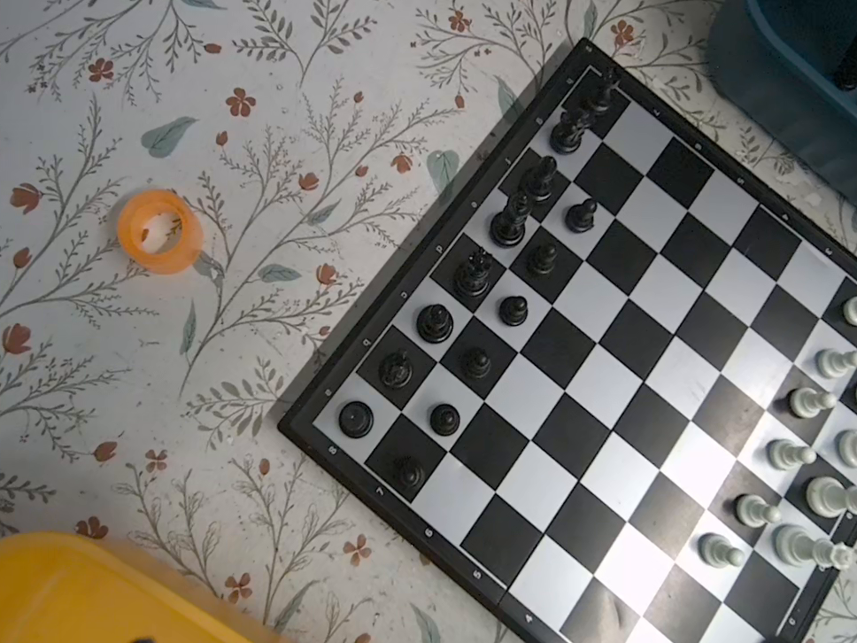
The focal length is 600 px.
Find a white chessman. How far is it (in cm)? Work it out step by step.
Pixel: (799, 546)
Edges: (774, 542), (852, 551)
Size in the image = sqrt((852 - 774)^2 + (551 - 542)^2) = 79 px
True size ≈ 3.8 cm
Distance = focal length * true size / size in the image = 600 * 3.8 / 79 = 28.9 cm
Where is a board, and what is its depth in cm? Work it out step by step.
Pixel: (622, 414)
Edges: (488, 609), (806, 218)
Size in the image = sqrt((806 - 488)^2 + (609 - 218)^2) = 504 px
True size ≈ 28.0 cm
Distance = focal length * true size / size in the image = 600 * 28.0 / 504 = 33.3 cm
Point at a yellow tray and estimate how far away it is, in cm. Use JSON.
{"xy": [43, 602], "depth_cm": 29.4}
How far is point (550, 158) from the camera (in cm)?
31.8
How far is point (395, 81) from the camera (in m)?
0.364
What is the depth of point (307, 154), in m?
0.351
